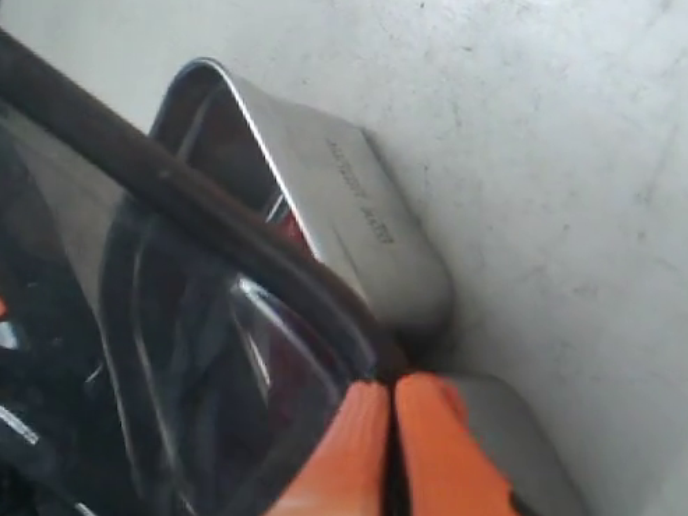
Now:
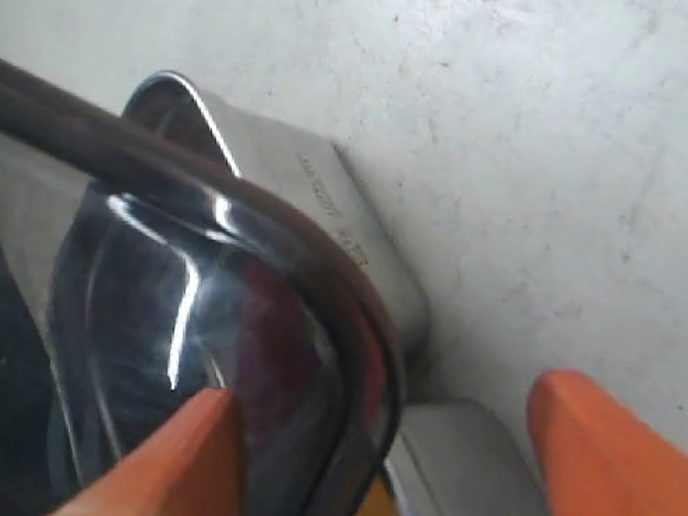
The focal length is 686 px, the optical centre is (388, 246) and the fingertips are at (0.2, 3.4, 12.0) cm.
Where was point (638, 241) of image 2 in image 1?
[653, 220]
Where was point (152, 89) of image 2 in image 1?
[191, 76]
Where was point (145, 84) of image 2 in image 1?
[184, 71]
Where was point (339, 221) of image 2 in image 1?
[366, 201]
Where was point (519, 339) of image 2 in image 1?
[539, 317]
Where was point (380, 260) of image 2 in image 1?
[406, 240]
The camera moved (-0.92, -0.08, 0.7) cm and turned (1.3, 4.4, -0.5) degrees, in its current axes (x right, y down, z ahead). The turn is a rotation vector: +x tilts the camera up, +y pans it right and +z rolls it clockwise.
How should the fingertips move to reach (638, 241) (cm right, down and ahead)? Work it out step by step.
Match in image 1: (653, 220)
Lens distortion: small
Without the rotation = (653, 220) rotated by (-1.3, -4.4, 0.5) degrees = (594, 238)
Disparity in x = 594 − 638 = -44 px
Pixels from centre = 594 − 388 = 206 px
Depth = (focal length × move right − pixels from centre × move ahead) / disparity = (686 × (-0.92) − 206 × 0.7) / (-44) = (-631.12 − 144.2) / (-44) = -775.32 / (-44) = 17.6 cm
Right of the camera = (x − centre x) × depth / focal length = (638 − 388) × 17.6 / 686 = 6.4 cm
Down from the camera = (y − centre y) × depth / focal length = (241 − 246) × 17.6 / 686 = -0.1 cm
Offset = (right, down, depth) − fingertips = (6.4, -0.1, 17.6) − (0.2, 3.4, 12.0) = (6.2, -3.5, 5.6) cm
Would the fingertips close on that exact spot? no
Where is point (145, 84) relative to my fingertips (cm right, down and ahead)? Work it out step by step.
Match in image 1: (184, 71)
Lens distortion: small, but the point shifts too little to triangulate reliably
Estimated depth ≈ 23.0 cm
Right of the camera = (x − centre x) × depth / focal length = (145 − 388) × 23.0 / 686 = -8.1 cm
Down from the camera = (y − centre y) × depth / focal length = (84 − 246) × 23.0 / 686 = -5.4 cm
Offset = (right, down, depth) − fingertips = (-8.1, -5.4, 23.0) − (0.2, 3.4, 12.0) = (-8.3, -8.8, 11.0) cm
Would the fingertips close on that exact spot? no
